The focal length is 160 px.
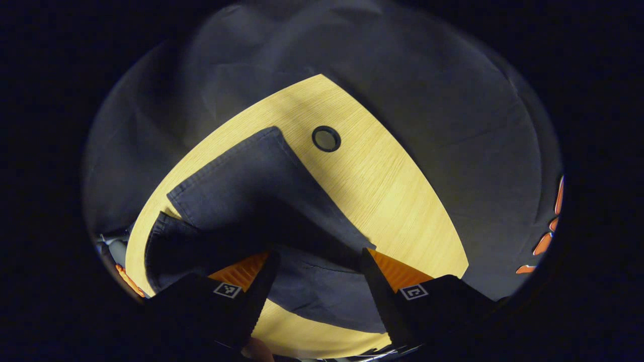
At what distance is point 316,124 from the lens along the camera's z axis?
321mm

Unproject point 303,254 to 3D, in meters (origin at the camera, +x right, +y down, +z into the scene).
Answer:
(-0.031, 0.137, 0.253)

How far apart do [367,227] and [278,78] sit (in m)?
0.55

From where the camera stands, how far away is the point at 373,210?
1.078 feet

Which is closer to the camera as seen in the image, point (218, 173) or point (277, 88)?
point (218, 173)

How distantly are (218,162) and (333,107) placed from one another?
0.955ft

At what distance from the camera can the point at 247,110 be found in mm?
272

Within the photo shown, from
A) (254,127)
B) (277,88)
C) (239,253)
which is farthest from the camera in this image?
(277,88)

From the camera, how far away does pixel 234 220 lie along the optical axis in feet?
0.74

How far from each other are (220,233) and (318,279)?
0.645 ft

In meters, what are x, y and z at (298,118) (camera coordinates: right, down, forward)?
(-0.048, -0.155, 0.307)

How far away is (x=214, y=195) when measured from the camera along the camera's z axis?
0.721 feet

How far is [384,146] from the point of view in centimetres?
37.7

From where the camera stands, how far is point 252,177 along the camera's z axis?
250 millimetres

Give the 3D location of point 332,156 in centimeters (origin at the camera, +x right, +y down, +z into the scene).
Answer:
(2.2, -6.5, 31.8)

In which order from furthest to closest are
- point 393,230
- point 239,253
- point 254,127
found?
point 393,230, point 254,127, point 239,253

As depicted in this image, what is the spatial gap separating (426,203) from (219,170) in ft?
1.71

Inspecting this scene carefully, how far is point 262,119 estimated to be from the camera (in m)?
0.28

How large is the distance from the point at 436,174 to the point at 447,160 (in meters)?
0.08

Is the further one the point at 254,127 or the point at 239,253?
the point at 254,127

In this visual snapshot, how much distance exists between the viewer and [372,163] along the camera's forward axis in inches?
13.89

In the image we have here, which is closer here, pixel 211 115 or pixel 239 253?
pixel 239 253

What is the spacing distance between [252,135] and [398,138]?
35.3cm
